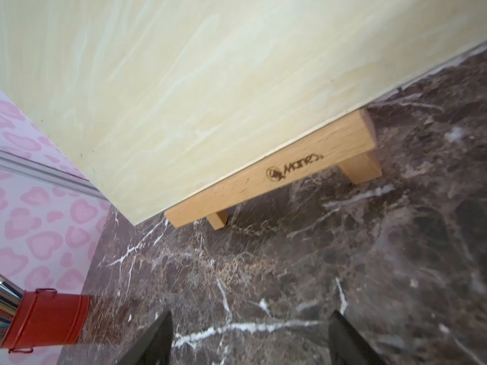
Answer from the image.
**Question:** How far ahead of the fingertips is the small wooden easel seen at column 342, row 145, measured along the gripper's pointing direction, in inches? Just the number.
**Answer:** 1.8

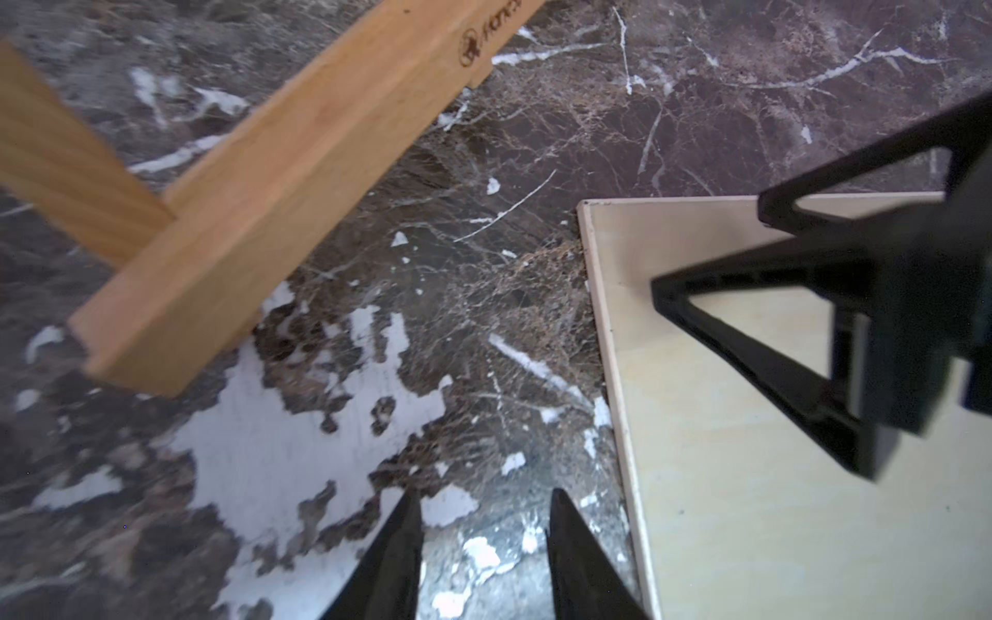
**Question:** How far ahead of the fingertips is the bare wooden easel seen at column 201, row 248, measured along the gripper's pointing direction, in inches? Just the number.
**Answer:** 1.0

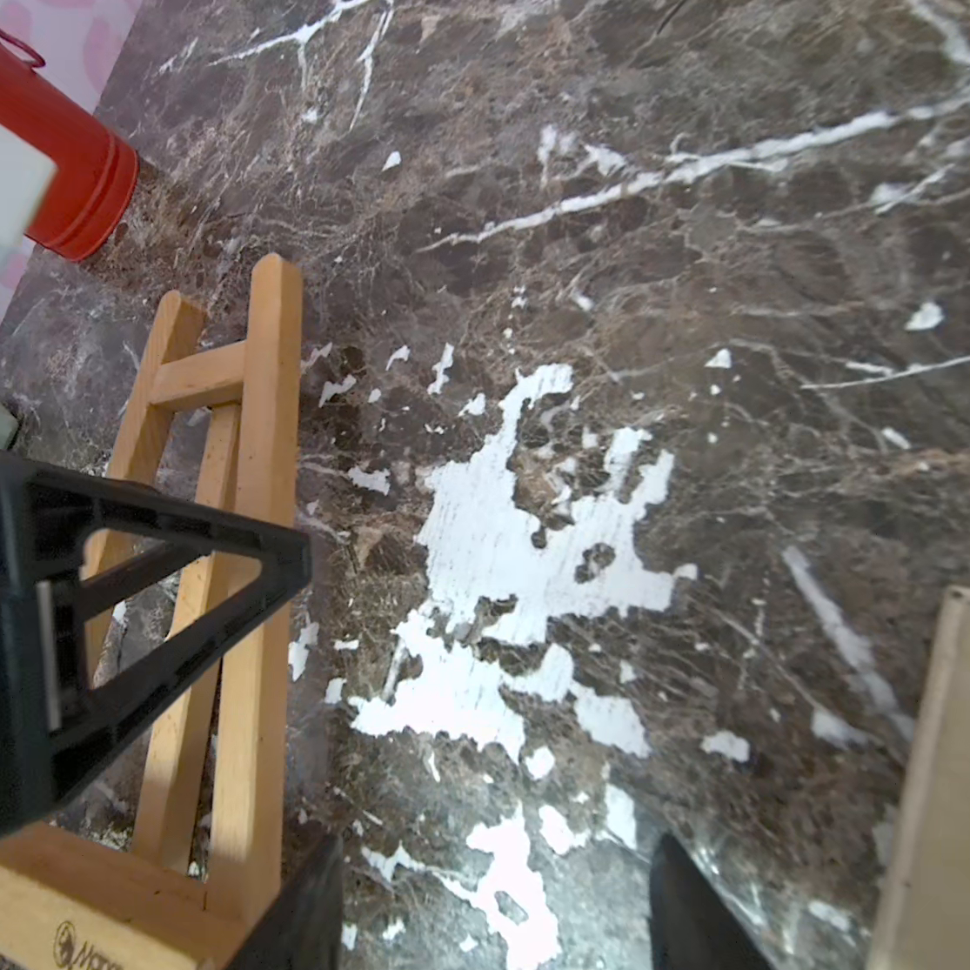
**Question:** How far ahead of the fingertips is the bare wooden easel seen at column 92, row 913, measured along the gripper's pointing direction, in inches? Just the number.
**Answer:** 1.3

